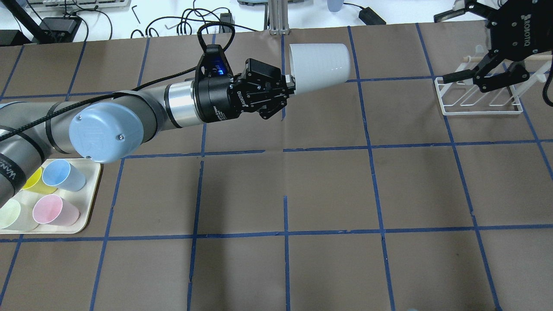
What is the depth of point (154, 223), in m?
0.811
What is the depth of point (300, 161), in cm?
86.6
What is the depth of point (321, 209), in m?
0.805
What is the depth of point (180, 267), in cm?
76.5
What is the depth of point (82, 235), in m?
0.815
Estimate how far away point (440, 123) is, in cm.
89.5
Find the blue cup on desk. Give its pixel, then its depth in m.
(334, 5), 1.179 m
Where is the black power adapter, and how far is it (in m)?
(368, 16), 1.155 m
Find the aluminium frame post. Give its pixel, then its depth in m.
(278, 17), 0.997 m
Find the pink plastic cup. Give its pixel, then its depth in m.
(49, 209), 0.805 m
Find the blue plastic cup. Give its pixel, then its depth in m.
(60, 173), 0.850 m
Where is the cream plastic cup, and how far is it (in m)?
(23, 220), 0.778 m
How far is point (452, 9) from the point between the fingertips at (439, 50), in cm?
5.8
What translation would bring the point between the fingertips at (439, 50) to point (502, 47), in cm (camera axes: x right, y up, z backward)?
6.5, -0.9, 3.8
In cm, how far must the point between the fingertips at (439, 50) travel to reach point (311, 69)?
19.4
